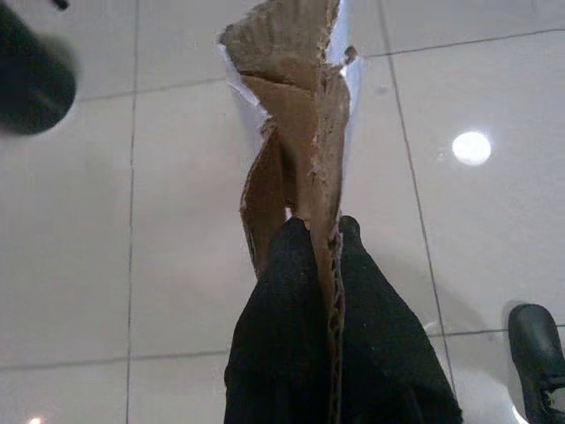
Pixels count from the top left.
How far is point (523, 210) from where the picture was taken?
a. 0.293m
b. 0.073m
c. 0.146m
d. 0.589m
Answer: d.
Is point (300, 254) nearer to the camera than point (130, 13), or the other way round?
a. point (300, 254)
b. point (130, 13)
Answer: a.
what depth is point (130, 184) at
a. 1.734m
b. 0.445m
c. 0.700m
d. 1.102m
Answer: c.
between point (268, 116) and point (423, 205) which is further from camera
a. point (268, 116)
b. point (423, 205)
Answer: b.
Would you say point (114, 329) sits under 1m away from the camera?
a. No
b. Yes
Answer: b.
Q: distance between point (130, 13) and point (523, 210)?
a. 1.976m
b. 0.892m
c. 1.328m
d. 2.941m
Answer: b.
